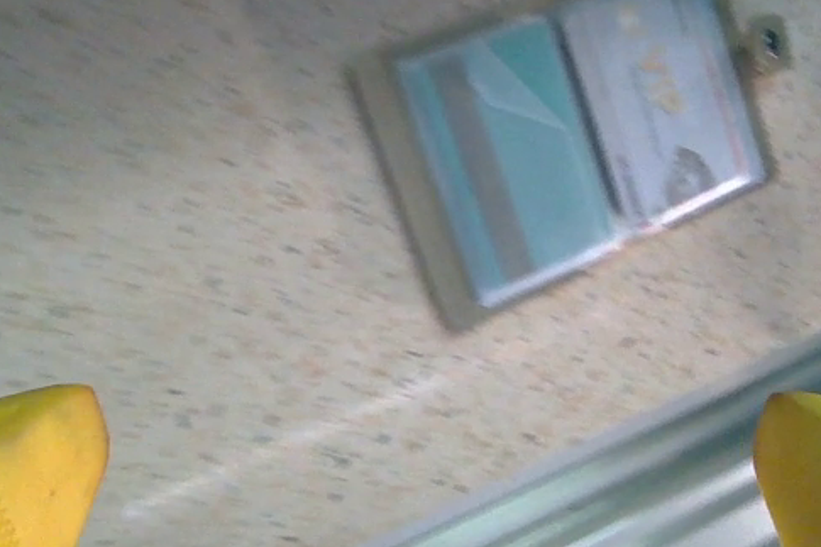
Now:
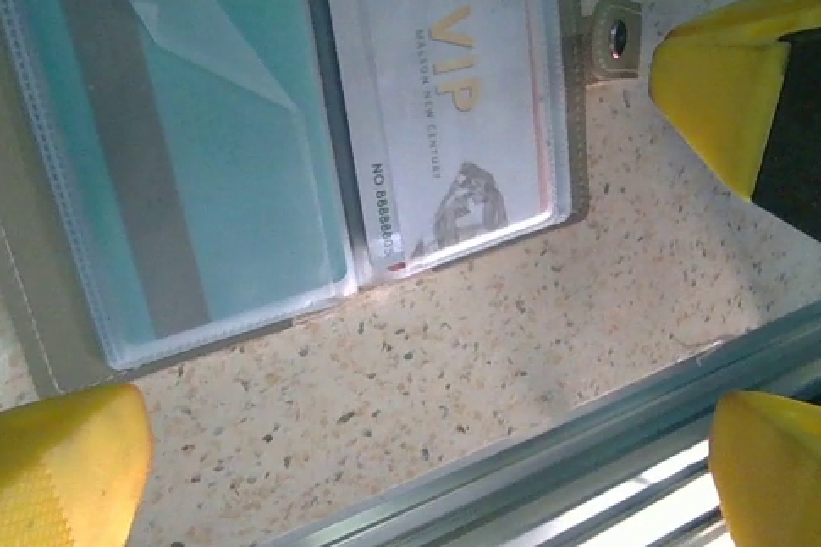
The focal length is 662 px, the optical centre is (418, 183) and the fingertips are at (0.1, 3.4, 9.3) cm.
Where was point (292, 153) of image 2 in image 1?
[567, 156]
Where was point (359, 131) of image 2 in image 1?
[606, 136]
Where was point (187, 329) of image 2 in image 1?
[521, 277]
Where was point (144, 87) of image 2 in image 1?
[483, 130]
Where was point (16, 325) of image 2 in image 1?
[428, 284]
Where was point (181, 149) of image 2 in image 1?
[507, 164]
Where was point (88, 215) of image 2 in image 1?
[462, 211]
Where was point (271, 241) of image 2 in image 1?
[563, 214]
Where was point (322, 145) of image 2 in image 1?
[585, 149]
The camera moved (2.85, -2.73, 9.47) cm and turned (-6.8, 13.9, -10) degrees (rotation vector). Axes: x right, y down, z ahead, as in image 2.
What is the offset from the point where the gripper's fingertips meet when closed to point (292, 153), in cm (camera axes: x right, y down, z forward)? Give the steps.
Match in image 1: (567, 156)
Lens distortion: small
Without the rotation = (567, 156) rotated by (6.8, -13.9, 10) degrees = (414, 90)
Disparity in x = 414 − 292 = 122 px
Pixels from centre = 414 − 418 = -4 px
Depth = (focal length × move right − pixels from centre × move ahead) ÷ disparity = (662 × 2.85 − (-4) × 9.47) ÷ 122 = (1886.7 − (-37.88)) ÷ 122 = 1924.58 ÷ 122 = 15.8 cm
Right of the camera = (x − centre x) × depth ÷ focal length = (292 − 418) × 15.8 ÷ 662 = -3.0 cm
Down from the camera = (y − centre y) × depth ÷ focal length = (153 − 183) × 15.8 ÷ 662 = -0.7 cm
From the fingertips = (right, down, depth) − fingertips = (-3.0, -0.7, 15.8) − (0.1, 3.4, 9.3) = (-3.1, -4.1, 6.5) cm
Is that point where the fingertips would close? no
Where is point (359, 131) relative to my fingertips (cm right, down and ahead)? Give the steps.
Match in image 1: (606, 136)
Lens distortion: small
Without the rotation = (606, 136) rotated by (6.8, -13.9, 10) degrees = (454, 78)
Disparity in x = 454 − 359 = 95 px
Pixels from centre = 454 − 418 = 36 px
Depth = (focal length × move right − pixels from centre × move ahead) ÷ disparity = (662 × 2.85 − 36 × 9.47) ÷ 95 = (1886.7 − 340.92) ÷ 95 = 1545.78 ÷ 95 = 16.3 cm
Right of the camera = (x − centre x) × depth ÷ focal length = (359 − 418) × 16.3 ÷ 662 = -1.5 cm
Down from the camera = (y − centre y) × depth ÷ focal length = (131 − 183) × 16.3 ÷ 662 = -1.3 cm
From the fingertips = (right, down, depth) − fingertips = (-1.5, -1.3, 16.3) − (0.1, 3.4, 9.3) = (-1.6, -4.7, 7.0) cm
Is that point where the fingertips would close? no
